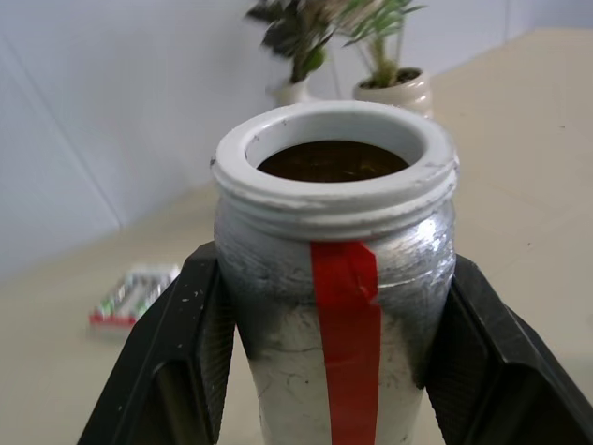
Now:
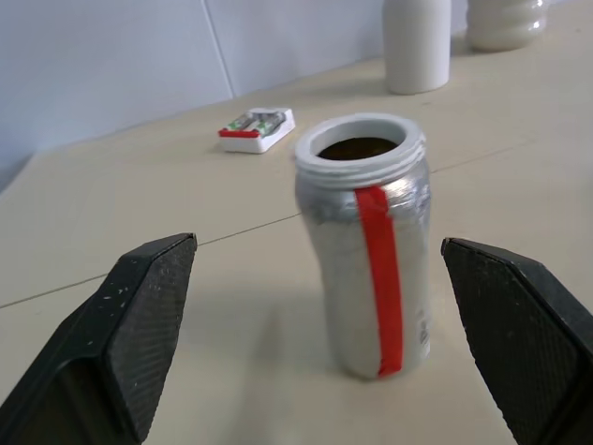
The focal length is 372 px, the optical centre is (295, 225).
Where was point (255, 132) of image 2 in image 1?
[131, 319]
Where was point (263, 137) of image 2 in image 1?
hidden
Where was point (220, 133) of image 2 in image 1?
[91, 318]
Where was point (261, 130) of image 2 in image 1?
[138, 310]
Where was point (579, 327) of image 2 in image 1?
on the gripper
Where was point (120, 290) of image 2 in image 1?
on the gripper
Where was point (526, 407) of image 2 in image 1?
on the gripper
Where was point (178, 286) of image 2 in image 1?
on the gripper
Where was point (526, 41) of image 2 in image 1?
hidden
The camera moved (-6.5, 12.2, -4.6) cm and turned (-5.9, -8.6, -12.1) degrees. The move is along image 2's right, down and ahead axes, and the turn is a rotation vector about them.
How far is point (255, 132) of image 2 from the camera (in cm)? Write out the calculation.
Match in image 1: (131, 319)
Lens distortion: small
Corrected for the turn = (131, 319) rotated by (5.9, 8.6, 12.1) degrees = (185, 247)
Shift in y = 247 - 132 = 115 px
Pixels from centre = 247 - 225 = 22 px
Depth = (focal length * move down - pixels from centre * move ahead) / shift = (372 * 12.2 - 22 * (-4.6)) / 115 = (4538.4 - (-101.2)) / 115 = 4639.6 / 115 = 40.3 cm
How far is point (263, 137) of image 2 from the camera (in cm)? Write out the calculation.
Match in image 1: hidden, so can't triangulate
Depth ~ 40.9 cm
